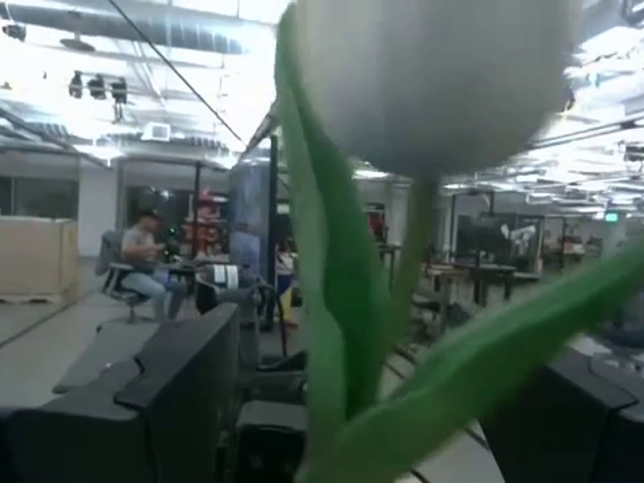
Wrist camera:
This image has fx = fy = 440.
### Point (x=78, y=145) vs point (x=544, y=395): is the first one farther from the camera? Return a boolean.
true

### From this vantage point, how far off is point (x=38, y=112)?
4.75 m

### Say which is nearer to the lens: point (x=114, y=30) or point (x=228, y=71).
point (x=114, y=30)

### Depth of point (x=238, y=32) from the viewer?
3.55 m

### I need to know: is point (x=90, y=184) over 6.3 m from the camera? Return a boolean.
false

